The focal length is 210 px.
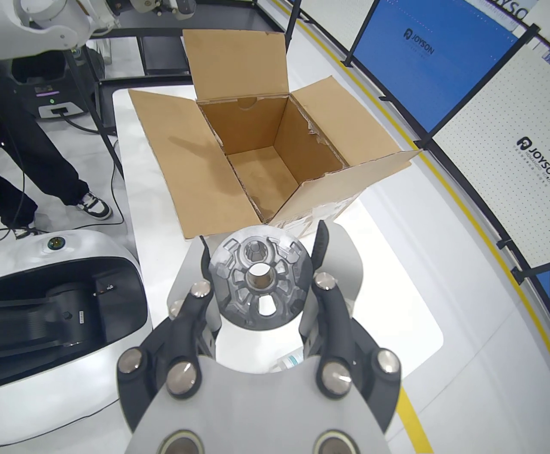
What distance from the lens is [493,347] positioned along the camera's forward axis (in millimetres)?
1265

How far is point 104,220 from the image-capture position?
1078 millimetres

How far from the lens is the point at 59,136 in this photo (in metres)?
1.171

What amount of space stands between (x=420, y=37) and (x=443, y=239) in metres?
1.985

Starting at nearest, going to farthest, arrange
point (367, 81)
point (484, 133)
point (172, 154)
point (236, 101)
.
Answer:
point (172, 154), point (236, 101), point (484, 133), point (367, 81)

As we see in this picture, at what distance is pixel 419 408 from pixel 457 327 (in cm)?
57.9

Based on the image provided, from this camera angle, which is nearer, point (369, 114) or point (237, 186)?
point (237, 186)

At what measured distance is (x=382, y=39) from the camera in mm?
2099

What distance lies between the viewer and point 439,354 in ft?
3.791

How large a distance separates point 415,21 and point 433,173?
1.502 metres

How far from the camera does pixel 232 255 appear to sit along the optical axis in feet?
0.390

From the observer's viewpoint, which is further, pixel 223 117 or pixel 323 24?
pixel 323 24

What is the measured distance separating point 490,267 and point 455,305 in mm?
648

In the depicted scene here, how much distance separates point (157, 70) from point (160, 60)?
3.17 inches

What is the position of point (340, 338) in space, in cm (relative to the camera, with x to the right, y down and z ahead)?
(2.3, 3.8, 7.0)

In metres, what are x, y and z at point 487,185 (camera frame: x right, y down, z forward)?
(1.983, -0.401, 1.776)

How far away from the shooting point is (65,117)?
1.219m

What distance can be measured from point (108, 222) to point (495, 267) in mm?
2803

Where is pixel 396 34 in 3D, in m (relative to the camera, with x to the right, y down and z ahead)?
(1.307, -2.036, 1.973)

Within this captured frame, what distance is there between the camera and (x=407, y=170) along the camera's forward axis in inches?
74.25

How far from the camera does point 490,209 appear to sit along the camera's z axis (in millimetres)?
1797

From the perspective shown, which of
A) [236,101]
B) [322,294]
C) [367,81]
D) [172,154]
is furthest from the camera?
[367,81]

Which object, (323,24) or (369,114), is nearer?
(369,114)
